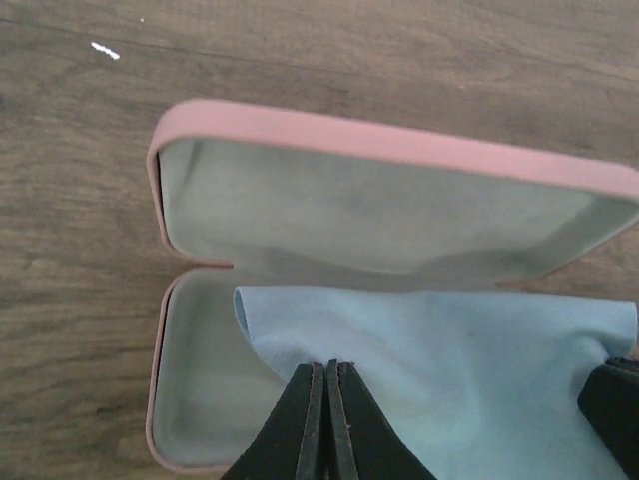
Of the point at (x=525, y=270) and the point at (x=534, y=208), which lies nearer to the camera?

The point at (x=534, y=208)

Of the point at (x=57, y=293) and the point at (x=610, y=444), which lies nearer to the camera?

The point at (x=610, y=444)

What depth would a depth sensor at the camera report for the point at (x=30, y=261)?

5.8 inches

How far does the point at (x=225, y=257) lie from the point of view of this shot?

5.9 inches

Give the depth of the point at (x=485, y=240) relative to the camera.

6.6 inches

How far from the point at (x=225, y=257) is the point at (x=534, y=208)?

4.7 inches

